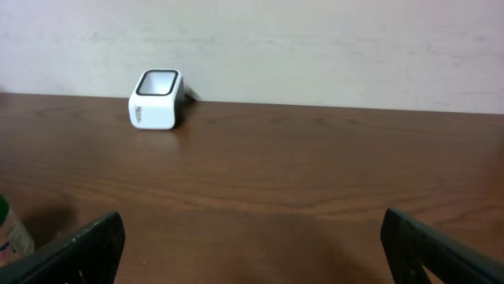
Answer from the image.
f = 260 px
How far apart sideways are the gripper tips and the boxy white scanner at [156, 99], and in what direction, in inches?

Left 6.8 inches

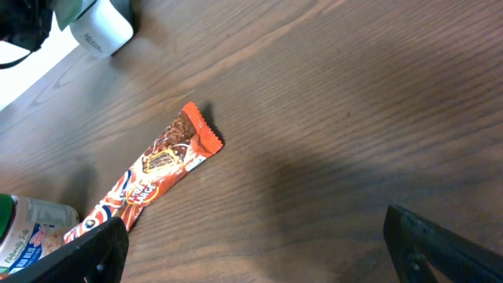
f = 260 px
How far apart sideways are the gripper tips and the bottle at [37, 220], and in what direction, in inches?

Left 7.8 inches

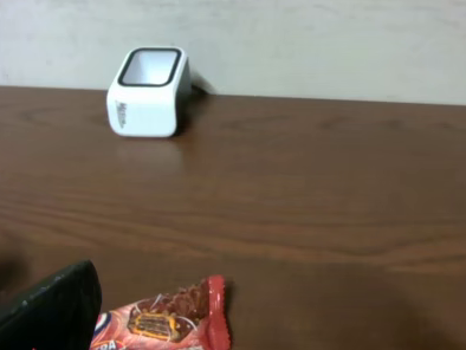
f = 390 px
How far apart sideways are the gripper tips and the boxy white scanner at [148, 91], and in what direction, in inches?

Left 6.9 inches

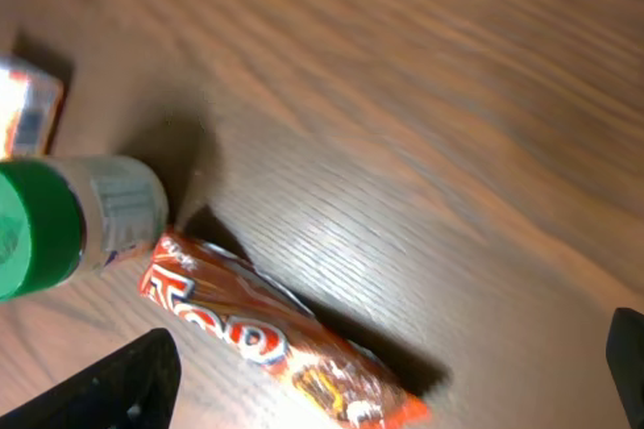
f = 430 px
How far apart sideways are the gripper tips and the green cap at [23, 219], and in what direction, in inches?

Left 6.2 inches

